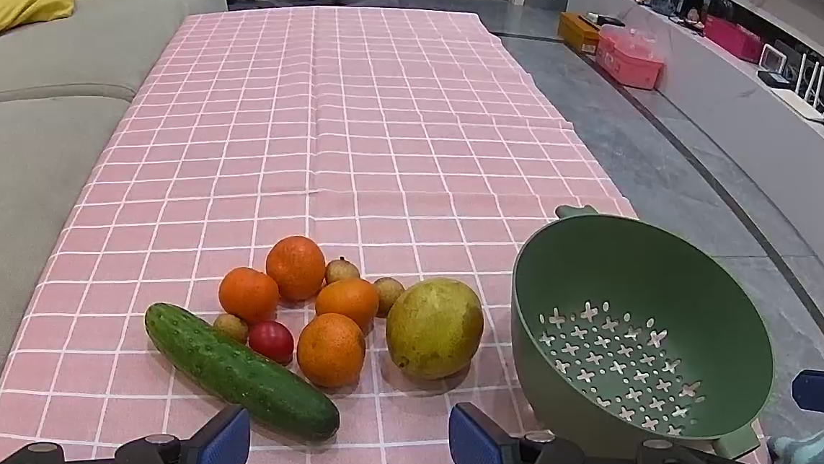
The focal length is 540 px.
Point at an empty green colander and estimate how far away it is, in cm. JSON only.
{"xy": [641, 340], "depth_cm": 38.6}
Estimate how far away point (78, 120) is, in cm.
67.2
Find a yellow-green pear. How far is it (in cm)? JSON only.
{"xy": [434, 317], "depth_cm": 32.9}
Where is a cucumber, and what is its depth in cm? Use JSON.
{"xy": [241, 372], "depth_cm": 31.9}
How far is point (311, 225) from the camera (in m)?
0.478
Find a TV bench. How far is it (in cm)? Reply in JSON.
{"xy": [773, 100], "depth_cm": 121.7}
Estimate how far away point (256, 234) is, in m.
0.468
